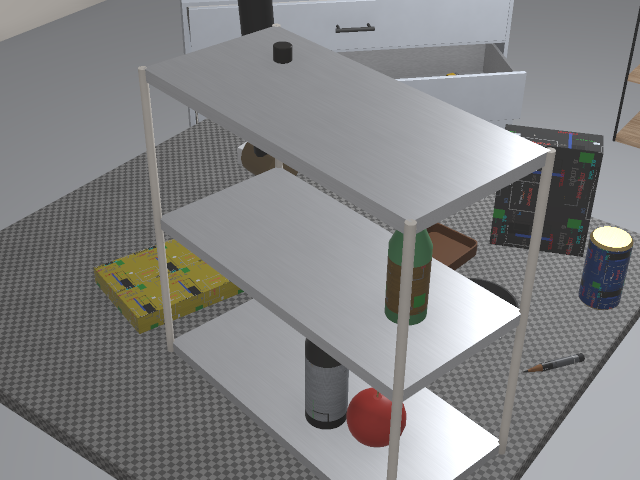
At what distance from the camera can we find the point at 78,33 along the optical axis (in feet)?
13.41

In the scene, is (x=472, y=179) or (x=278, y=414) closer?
(x=472, y=179)

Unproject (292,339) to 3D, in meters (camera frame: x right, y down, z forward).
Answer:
(-0.041, 0.149, 1.444)

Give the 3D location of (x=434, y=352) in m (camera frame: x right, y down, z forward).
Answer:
(0.130, 0.127, 1.089)

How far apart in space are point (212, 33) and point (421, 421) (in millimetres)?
1417

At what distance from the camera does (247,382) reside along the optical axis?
1366mm

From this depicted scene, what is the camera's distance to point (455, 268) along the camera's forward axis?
5.316ft

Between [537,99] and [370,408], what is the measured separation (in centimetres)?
259.8

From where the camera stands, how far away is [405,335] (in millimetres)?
980

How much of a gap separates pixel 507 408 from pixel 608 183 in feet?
6.66

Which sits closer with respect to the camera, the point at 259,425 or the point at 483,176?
the point at 483,176

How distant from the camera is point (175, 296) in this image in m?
1.50

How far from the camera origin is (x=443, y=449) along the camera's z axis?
49.75 inches

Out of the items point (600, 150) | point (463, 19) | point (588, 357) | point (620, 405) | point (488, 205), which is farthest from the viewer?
point (463, 19)

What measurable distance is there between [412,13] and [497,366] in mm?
1310

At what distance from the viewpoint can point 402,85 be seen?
1.16 meters

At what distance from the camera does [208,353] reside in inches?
55.77
